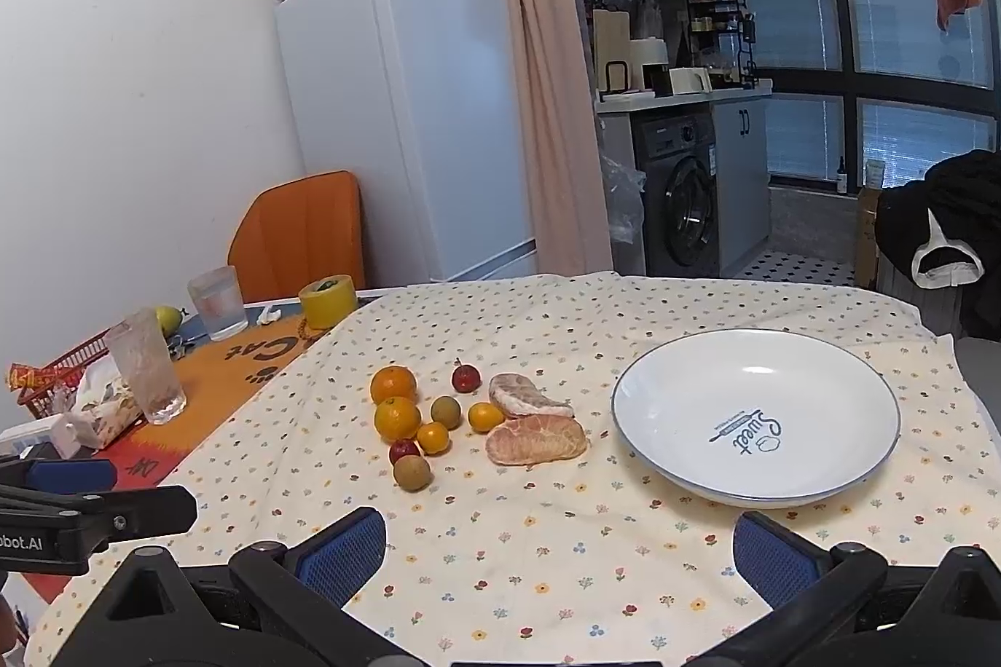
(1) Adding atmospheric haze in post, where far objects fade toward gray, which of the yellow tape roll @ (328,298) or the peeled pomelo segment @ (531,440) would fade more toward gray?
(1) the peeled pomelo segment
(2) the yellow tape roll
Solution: 2
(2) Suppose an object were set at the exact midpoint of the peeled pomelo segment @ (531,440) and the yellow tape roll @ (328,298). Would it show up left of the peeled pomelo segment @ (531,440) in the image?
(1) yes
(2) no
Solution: 1
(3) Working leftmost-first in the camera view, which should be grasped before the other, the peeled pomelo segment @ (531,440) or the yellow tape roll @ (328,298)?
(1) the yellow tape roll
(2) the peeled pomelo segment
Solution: 1
